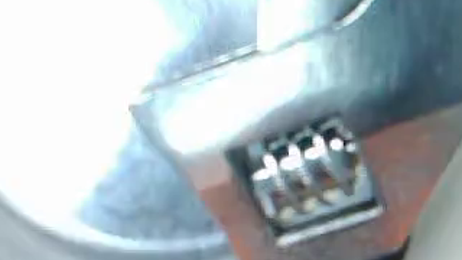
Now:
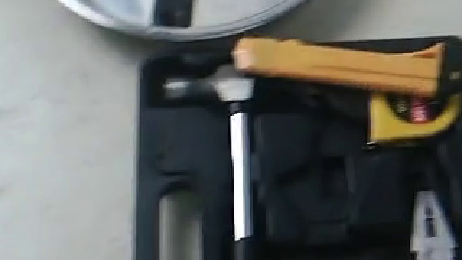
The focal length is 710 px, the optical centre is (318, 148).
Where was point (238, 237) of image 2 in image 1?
out of view
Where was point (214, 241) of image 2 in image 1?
out of view
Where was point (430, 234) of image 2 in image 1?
out of view
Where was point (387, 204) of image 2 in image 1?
out of view
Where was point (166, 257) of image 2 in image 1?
out of view
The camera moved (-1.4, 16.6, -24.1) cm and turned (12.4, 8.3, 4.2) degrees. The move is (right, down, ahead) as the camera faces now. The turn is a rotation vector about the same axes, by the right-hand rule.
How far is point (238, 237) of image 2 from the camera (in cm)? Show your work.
In image 1: out of view, so can't triangulate
Depth ≈ 40.7 cm
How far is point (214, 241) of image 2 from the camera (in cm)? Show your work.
In image 1: out of view, so can't triangulate
Depth ≈ 41.0 cm
